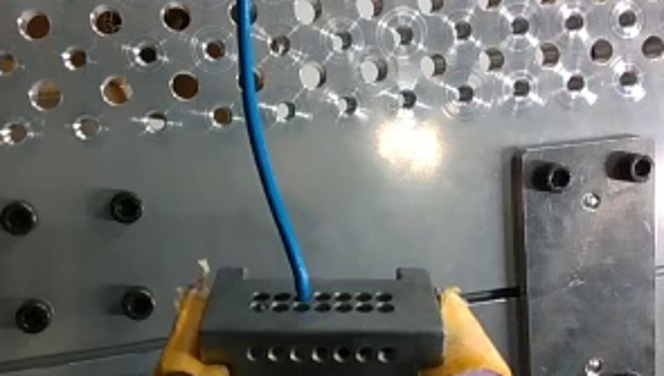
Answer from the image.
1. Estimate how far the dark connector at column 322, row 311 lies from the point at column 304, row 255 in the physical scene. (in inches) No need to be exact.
4 in
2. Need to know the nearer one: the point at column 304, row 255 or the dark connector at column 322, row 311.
the dark connector at column 322, row 311
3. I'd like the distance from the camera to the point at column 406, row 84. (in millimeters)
223 mm
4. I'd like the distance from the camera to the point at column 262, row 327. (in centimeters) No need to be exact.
11 cm
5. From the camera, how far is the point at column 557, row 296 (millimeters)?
238 mm
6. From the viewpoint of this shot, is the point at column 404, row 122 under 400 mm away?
yes
